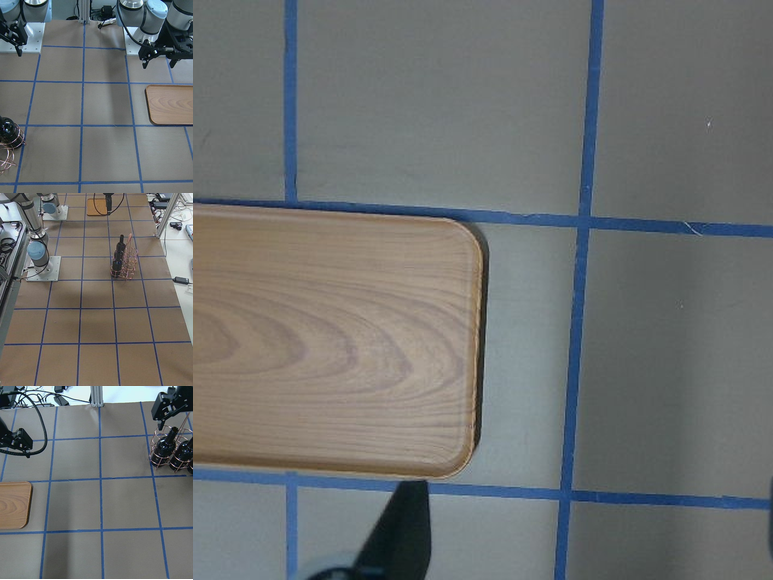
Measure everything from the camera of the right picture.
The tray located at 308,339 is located 15 inches from the end effector's fingertips.
